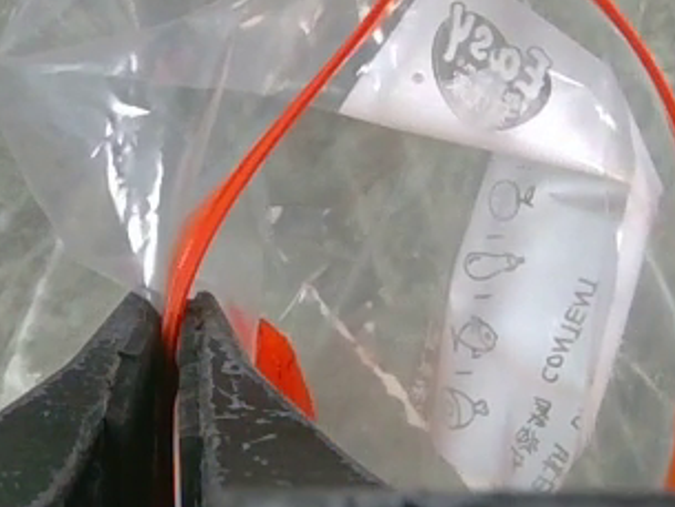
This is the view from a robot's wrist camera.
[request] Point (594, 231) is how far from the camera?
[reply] 20.0 cm
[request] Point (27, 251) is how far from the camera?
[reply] 37.7 cm
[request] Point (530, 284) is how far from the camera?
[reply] 20.7 cm
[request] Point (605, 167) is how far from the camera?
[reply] 19.5 cm
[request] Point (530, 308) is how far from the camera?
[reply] 20.8 cm
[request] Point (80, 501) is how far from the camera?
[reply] 7.3 cm
